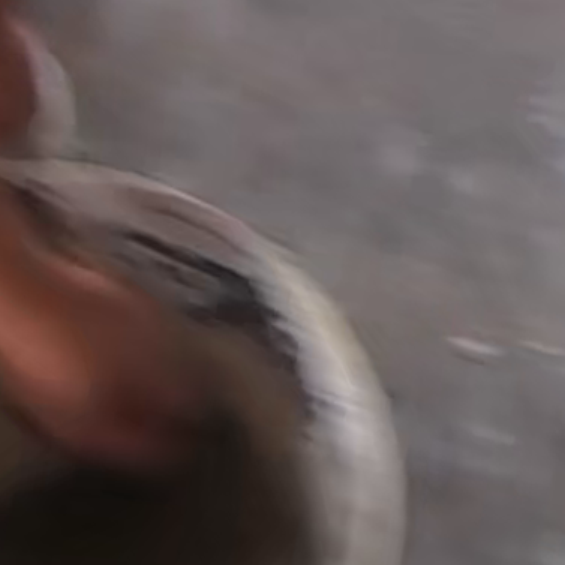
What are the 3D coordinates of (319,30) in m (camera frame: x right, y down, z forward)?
(0.033, -0.230, 1.039)

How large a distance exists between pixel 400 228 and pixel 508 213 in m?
0.089

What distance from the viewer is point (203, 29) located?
40.25 inches

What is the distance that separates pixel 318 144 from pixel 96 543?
464mm

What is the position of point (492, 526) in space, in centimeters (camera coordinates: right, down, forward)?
(15.0, 17.6, 82.0)

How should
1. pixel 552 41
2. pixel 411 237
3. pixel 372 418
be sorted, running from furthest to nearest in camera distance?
1. pixel 552 41
2. pixel 411 237
3. pixel 372 418

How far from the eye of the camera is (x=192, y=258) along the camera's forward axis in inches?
22.19

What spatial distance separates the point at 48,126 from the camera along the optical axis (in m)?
0.896

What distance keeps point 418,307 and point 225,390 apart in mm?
292

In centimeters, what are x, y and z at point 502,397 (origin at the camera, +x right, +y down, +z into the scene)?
(16.3, 8.7, 85.7)

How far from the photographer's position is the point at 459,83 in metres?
1.019

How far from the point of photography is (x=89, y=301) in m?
0.506

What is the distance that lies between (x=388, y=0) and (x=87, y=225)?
57.6 centimetres

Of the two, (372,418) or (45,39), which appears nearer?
(372,418)

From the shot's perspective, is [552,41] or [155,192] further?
[552,41]

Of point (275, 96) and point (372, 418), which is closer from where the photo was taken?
point (372, 418)

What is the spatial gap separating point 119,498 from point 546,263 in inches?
16.98

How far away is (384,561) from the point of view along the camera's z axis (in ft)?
1.536

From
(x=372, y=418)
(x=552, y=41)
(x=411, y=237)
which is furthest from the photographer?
(x=552, y=41)

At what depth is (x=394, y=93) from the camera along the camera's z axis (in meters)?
1.009

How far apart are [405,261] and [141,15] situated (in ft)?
1.096

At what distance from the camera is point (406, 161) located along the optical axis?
0.973 metres

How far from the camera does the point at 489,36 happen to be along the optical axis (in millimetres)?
1048
